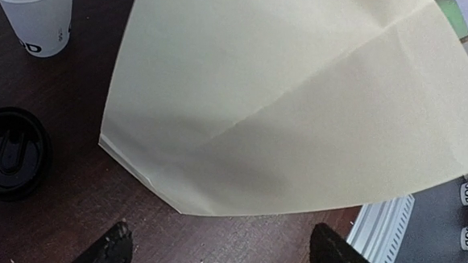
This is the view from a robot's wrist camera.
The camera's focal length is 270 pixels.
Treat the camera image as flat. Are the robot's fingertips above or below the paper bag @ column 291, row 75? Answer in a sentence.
In the camera image, the robot's fingertips are below the paper bag @ column 291, row 75.
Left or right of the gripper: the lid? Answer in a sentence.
Relative to my fingers, the lid is on my left.
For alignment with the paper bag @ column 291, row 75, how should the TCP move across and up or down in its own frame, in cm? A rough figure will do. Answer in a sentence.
To line the gripper up with the paper bag @ column 291, row 75 in its own frame, it should move 2 centimetres to the right and 6 centimetres up.
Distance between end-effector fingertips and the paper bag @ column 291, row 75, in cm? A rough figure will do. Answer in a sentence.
The paper bag sits 7 centimetres from the gripper's fingertips.
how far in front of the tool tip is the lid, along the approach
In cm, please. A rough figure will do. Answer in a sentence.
The approach depth from the fingertips to the lid is about 10 centimetres.
